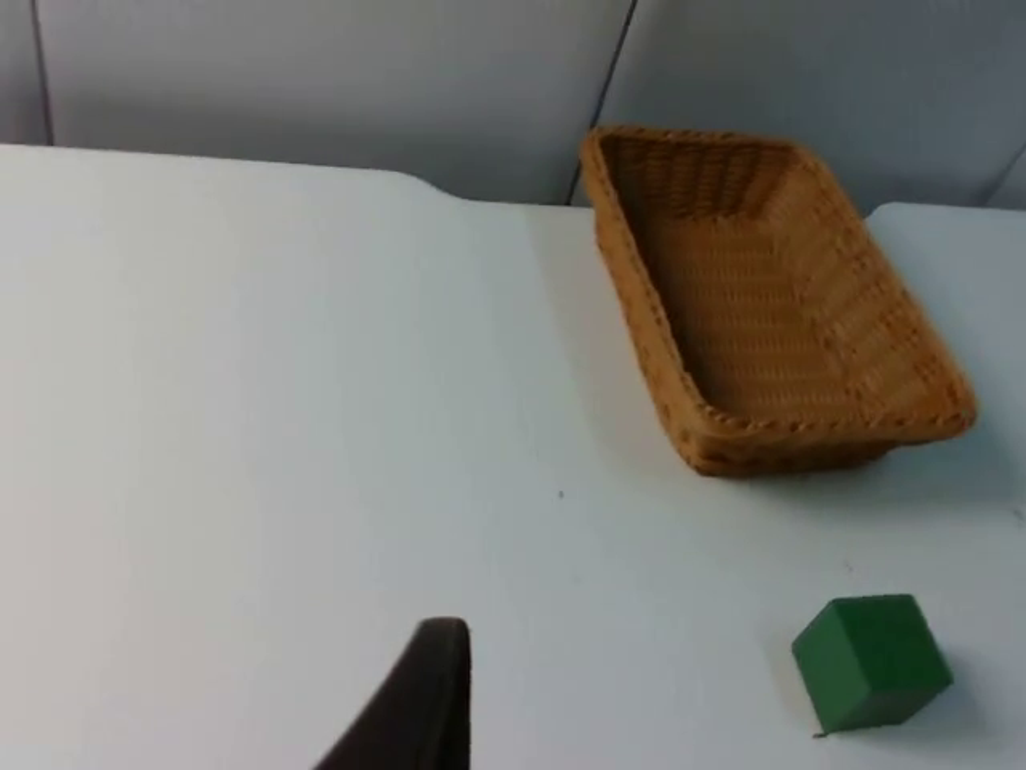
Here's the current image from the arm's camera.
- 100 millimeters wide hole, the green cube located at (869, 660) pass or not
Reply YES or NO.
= YES
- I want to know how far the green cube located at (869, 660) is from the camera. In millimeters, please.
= 483
